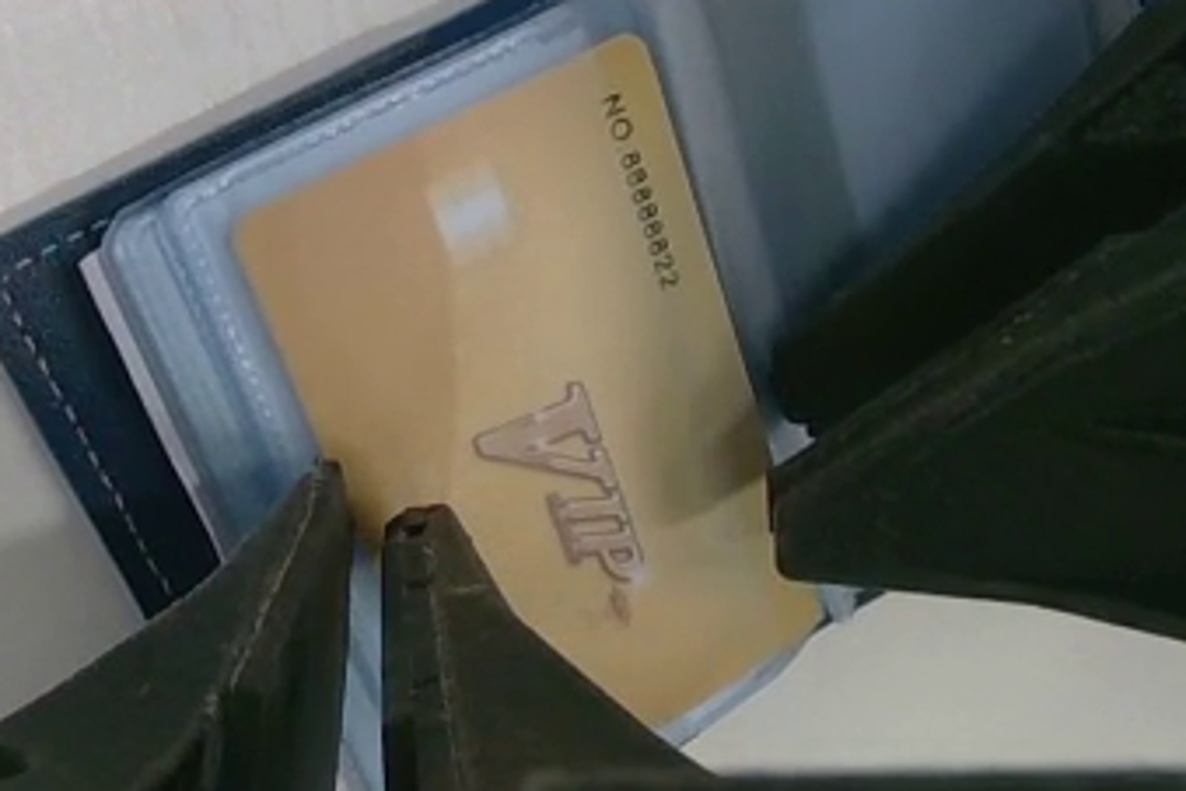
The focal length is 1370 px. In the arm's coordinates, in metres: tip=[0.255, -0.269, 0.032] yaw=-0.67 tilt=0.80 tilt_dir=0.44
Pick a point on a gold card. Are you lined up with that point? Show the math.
Gold card: pixel (491, 295)
Spot straight below the gripper: (340, 522)
Gap right in the image ≈ 0.019 m
Gap up in the image ≈ 0.025 m
Image right, in the arm's axes = (cos(yaw), sin(yaw)) = (cos(-0.67), sin(-0.67)) = (0.784, -0.621)
Image up, in the arm's axes = (-sin(yaw), cos(yaw)) = (0.621, 0.784)
Move = gap right * image right + gap up * image up = 0.019 * (0.784, -0.621) + 0.025 * (0.621, 0.784) = (0.030, 0.008) m
Goal = tip + move = (0.255, -0.269) + (0.030, 0.008) = (0.285, -0.261) m
Length of the move = sqrt(0.030^2 + 0.008^2) = 0.031 m
Lined up (within 0.02 m)? 0.031 >= 0.02, so no
